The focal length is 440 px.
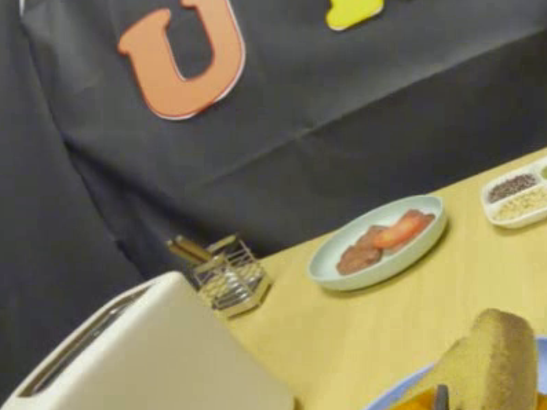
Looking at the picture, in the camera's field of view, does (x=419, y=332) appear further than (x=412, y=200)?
No

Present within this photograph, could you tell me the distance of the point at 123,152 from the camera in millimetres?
1059

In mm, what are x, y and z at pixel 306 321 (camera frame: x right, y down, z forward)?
(31, 155, 514)

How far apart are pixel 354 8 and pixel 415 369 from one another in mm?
751

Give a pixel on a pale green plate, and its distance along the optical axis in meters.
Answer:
(378, 241), 0.581 meters

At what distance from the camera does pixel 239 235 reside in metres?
1.012

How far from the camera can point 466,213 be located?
1.844ft

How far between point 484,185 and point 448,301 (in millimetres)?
333

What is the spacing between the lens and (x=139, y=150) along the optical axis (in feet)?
3.429

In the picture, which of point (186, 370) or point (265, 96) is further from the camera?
point (265, 96)

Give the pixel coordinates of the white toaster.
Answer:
[148,406]

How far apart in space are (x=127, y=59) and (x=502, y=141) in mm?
906

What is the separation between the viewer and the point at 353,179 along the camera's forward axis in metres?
0.879

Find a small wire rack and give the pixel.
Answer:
[230,275]

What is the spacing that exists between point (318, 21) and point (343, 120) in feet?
0.779

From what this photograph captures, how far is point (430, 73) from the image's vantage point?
29.89 inches

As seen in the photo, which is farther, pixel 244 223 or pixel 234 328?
pixel 244 223

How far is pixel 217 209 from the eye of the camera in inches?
39.89

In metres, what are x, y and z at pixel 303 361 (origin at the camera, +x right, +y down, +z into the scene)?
(0.018, 0.177, 0.428)

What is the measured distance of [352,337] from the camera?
41.9 centimetres
